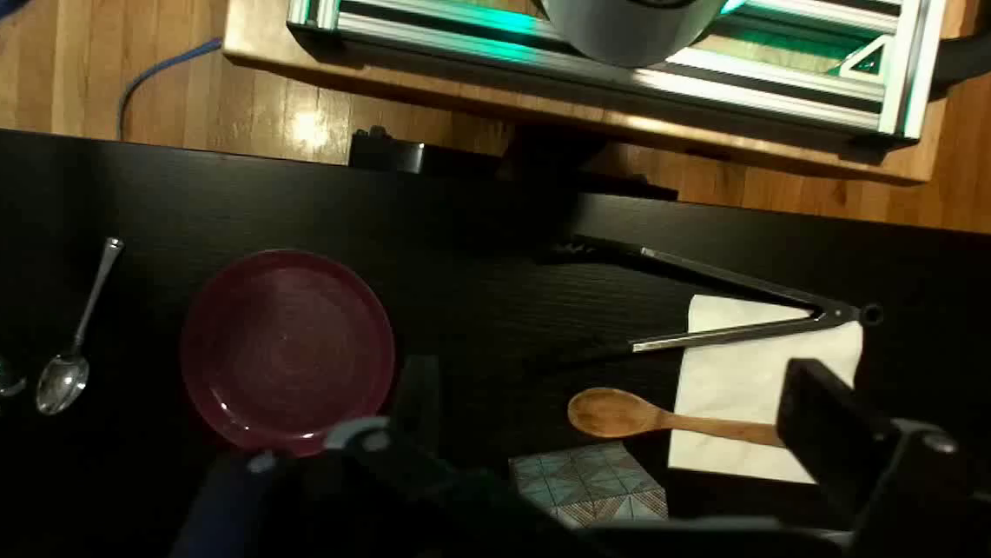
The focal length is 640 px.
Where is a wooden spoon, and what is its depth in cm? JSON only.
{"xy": [620, 412], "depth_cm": 59.3}
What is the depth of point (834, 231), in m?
0.598
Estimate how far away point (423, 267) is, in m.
0.587
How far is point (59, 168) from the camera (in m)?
0.569
